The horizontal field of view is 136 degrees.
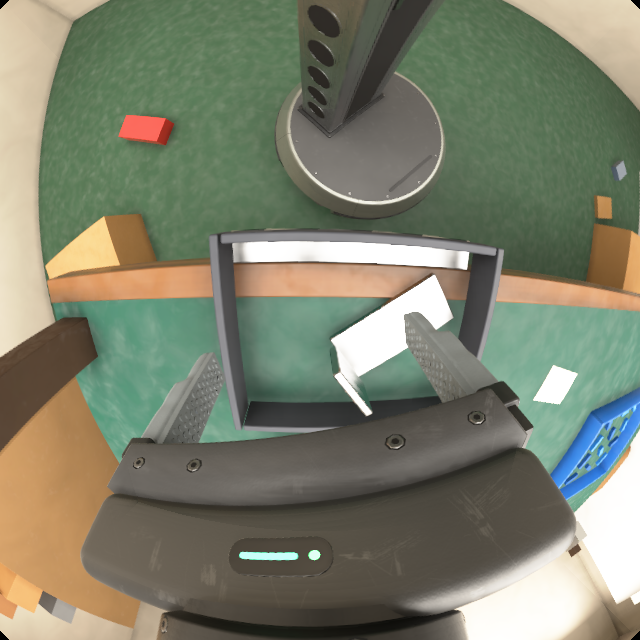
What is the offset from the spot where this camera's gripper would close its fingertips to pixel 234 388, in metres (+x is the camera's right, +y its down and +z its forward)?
(-0.077, 0.050, 0.094)

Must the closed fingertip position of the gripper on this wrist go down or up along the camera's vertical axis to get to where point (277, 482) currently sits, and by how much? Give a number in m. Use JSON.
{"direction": "down", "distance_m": 0.019}

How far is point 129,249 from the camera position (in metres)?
0.804

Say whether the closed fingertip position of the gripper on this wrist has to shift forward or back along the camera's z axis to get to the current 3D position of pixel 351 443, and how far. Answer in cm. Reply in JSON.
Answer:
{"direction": "back", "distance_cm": 9.5}

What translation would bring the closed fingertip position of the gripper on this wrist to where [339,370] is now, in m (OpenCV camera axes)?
(0.022, 0.026, 0.069)

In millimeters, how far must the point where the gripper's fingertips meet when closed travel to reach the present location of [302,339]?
136

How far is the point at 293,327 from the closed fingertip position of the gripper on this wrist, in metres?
0.132

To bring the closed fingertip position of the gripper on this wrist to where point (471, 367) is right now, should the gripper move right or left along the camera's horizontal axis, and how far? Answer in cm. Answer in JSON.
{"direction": "right", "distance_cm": 6.2}

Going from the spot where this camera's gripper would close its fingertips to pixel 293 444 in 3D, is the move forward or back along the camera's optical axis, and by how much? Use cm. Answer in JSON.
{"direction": "back", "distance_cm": 9.1}

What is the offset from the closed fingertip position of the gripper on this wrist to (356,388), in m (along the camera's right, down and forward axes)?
(0.039, 0.045, 0.084)

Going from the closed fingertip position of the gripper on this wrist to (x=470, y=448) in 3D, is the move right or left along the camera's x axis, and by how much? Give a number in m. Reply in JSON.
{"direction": "right", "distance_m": 0.038}

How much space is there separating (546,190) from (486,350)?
4.290ft

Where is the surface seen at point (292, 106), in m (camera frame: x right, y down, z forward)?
(-0.079, -0.611, 0.597)

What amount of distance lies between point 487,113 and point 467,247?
121.2 cm

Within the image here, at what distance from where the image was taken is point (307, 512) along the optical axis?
4.2 cm

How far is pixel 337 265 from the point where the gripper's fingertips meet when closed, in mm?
128

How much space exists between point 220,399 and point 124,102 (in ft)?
4.500

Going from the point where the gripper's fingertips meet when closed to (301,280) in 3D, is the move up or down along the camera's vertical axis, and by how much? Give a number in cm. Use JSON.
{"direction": "up", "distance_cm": 5.5}

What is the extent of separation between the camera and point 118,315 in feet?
0.875

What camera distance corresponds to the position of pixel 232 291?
24.3 centimetres
